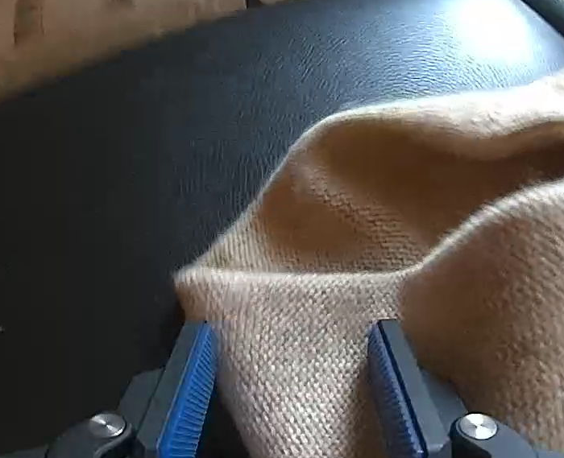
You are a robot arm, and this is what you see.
Question: How much distance separates the camera from the surface at x=267, y=356 (cm)?
Answer: approximately 12.1 centimeters

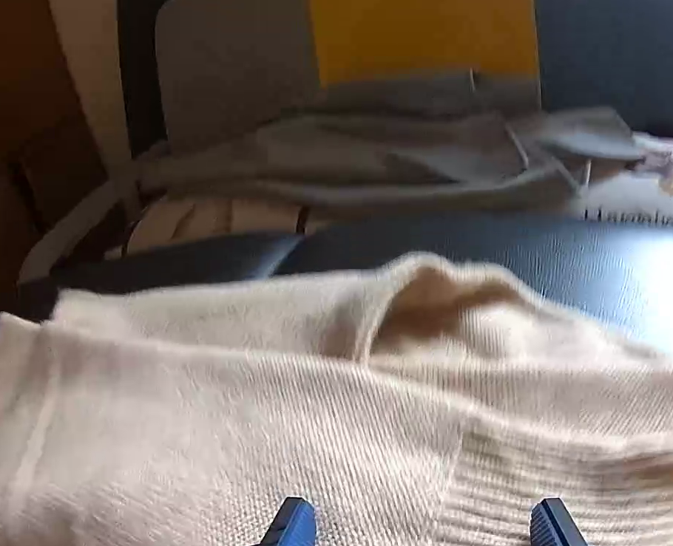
Question: How much distance separates the camera from the surface at x=401, y=52 (cm)?
Answer: approximately 71.1 centimeters

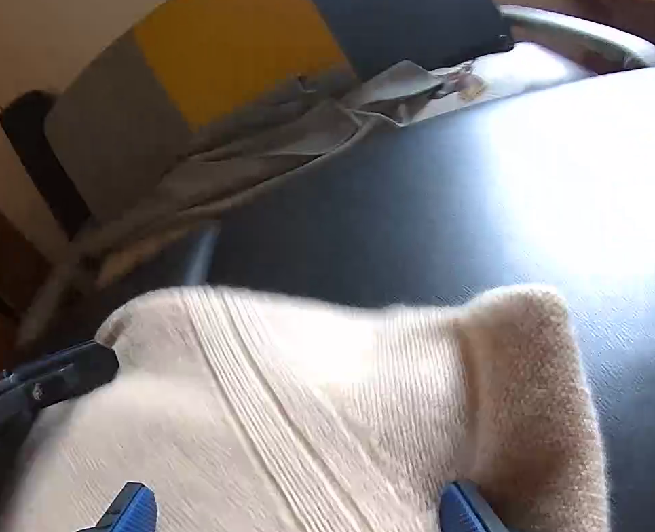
Question: How much distance separates the camera from the surface at x=239, y=189 (cm)?
Answer: approximately 71.8 centimeters

